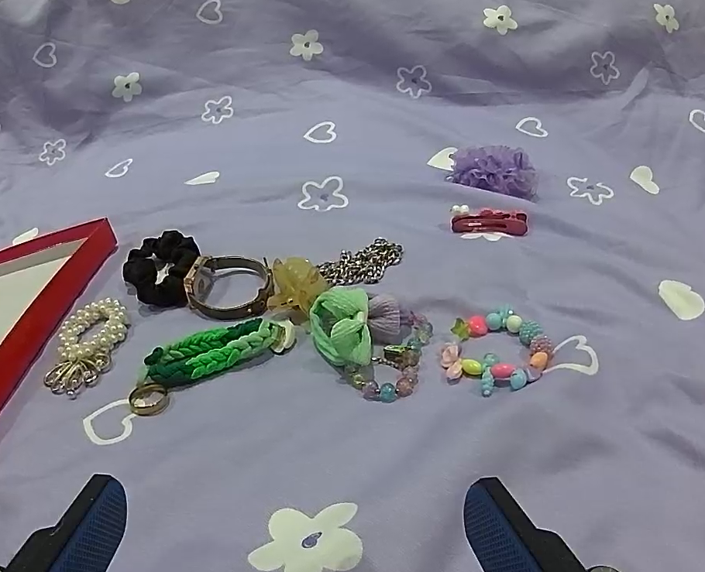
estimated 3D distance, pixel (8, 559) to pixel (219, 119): 53.1 centimeters
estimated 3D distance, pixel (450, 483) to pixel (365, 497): 3.5 centimeters
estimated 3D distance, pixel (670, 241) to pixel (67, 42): 74.7 centimeters
